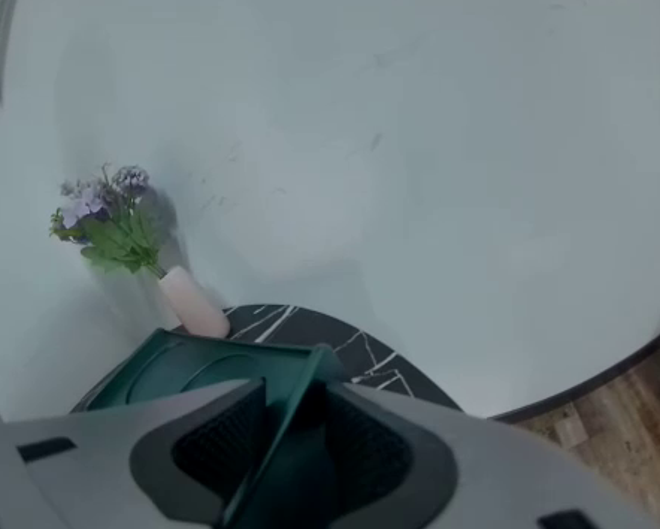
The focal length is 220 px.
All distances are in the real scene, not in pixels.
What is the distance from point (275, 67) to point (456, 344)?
0.444 m

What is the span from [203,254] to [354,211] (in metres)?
0.256

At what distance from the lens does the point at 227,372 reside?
5.08 inches

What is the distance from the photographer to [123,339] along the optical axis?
1.599 ft

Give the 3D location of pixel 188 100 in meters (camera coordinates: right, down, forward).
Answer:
(-0.180, -0.221, 0.225)

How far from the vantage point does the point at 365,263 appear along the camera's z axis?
0.309 m

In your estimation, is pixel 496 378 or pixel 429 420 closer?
pixel 429 420

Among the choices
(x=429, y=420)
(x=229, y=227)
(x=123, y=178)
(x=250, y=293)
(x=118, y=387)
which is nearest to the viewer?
(x=429, y=420)

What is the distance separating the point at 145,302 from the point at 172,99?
43.9cm

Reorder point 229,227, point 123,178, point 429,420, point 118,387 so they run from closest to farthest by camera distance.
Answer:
point 429,420, point 118,387, point 123,178, point 229,227

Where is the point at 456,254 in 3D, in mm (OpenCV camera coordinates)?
(163, -13, 277)

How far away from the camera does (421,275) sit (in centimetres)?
29.6

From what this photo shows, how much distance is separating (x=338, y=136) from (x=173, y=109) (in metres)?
0.232

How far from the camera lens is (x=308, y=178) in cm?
27.0

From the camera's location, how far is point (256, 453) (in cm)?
8.6

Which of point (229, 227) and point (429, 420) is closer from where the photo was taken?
point (429, 420)

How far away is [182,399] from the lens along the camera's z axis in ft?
0.226

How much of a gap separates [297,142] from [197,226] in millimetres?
205

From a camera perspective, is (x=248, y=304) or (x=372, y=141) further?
(x=248, y=304)

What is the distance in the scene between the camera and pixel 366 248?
0.301 metres

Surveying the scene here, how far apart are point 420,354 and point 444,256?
16.4 centimetres

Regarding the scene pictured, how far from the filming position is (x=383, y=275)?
1.013 feet

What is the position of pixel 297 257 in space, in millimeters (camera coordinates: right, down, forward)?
(-46, -10, 321)
